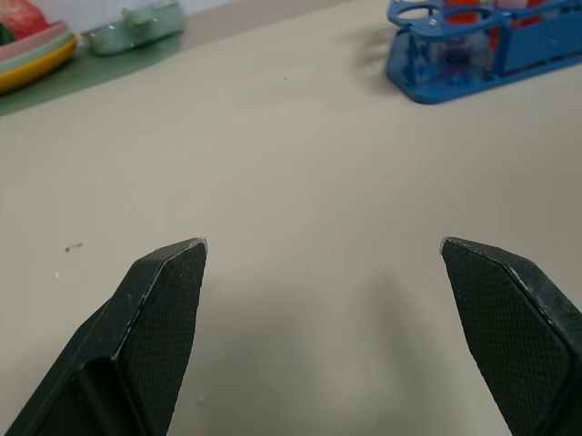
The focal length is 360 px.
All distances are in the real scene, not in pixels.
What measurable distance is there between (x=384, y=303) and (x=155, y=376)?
0.088 meters

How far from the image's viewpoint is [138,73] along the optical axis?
414 mm

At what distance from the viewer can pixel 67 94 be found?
0.414 metres

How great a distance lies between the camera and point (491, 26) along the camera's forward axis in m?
0.217

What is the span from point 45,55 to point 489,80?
447 mm

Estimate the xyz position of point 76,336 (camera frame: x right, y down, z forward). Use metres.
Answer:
(-0.036, 0.020, 0.061)

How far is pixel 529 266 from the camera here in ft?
0.238

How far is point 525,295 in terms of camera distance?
2.64 inches

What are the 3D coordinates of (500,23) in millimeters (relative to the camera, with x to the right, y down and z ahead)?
(127, -118, 217)

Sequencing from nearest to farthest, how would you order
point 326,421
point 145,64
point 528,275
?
1. point 528,275
2. point 326,421
3. point 145,64

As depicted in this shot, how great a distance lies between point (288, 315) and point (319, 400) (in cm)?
3.1

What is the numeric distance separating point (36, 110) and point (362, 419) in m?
0.458

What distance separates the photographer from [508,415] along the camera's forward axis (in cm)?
7.2

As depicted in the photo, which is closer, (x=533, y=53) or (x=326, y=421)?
(x=326, y=421)

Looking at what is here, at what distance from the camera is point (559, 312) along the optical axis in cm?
6.3

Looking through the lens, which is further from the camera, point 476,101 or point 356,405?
point 476,101

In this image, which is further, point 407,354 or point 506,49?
point 506,49

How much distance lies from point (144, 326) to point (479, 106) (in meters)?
0.234

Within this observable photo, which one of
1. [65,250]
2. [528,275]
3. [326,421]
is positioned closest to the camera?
[528,275]

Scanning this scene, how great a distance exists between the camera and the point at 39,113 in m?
0.385

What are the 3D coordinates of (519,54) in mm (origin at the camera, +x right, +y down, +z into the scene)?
(150, -107, 234)

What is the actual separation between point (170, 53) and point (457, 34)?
35.1 centimetres

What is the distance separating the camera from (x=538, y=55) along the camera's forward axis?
0.779ft
